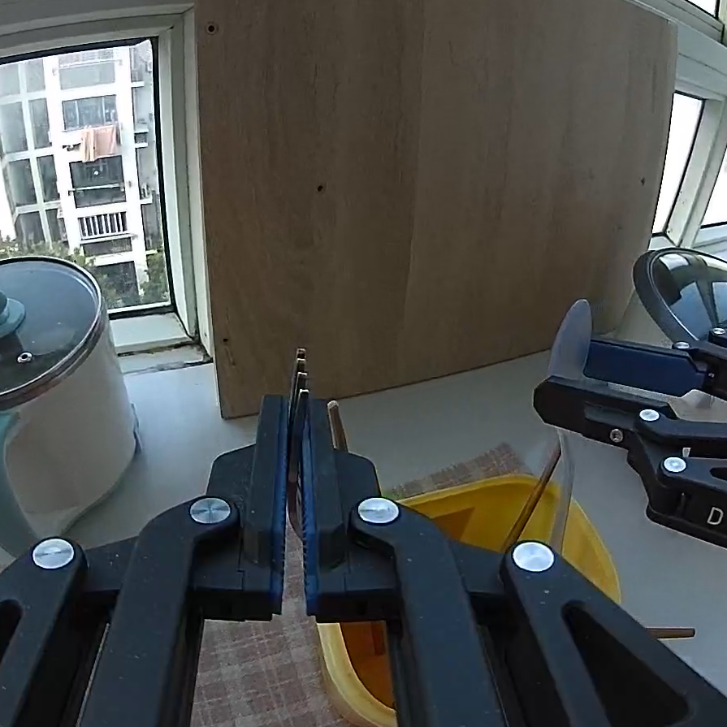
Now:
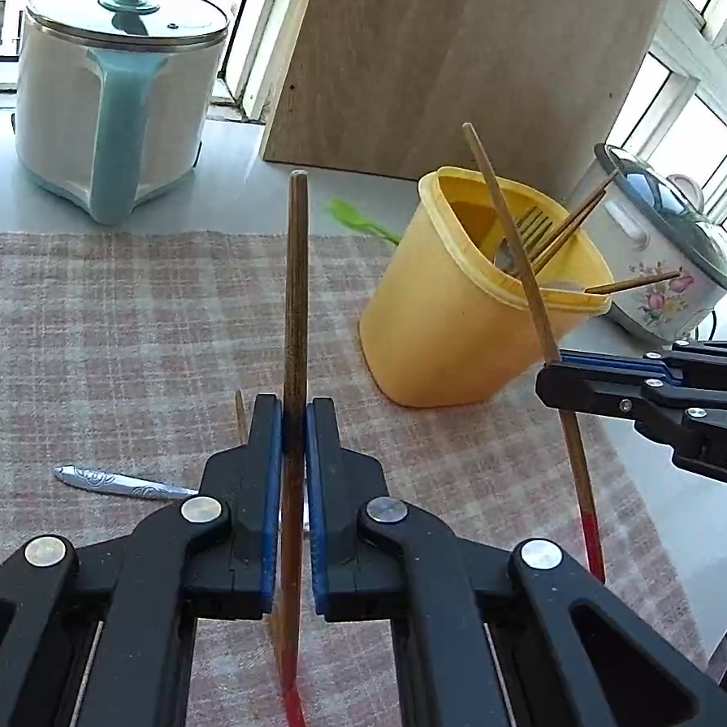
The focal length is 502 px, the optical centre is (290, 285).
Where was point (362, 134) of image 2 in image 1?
[333, 360]
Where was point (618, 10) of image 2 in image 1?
[622, 73]
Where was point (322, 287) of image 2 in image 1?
hidden
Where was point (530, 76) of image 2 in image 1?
[533, 211]
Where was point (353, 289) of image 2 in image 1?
hidden
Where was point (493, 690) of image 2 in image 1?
on the gripper
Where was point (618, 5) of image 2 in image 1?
[621, 67]
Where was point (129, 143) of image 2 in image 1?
[7, 516]
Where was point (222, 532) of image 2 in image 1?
on the gripper
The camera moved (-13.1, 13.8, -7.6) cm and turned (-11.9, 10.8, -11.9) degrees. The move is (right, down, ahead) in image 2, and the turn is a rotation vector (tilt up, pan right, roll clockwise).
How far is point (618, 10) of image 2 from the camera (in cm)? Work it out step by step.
In image 1: (622, 73)
Lens distortion: too large to triangulate
Estimated depth ~ 50.7 cm
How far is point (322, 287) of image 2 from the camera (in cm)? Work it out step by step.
In image 1: hidden, so can't triangulate
Estimated depth ~ 40.5 cm
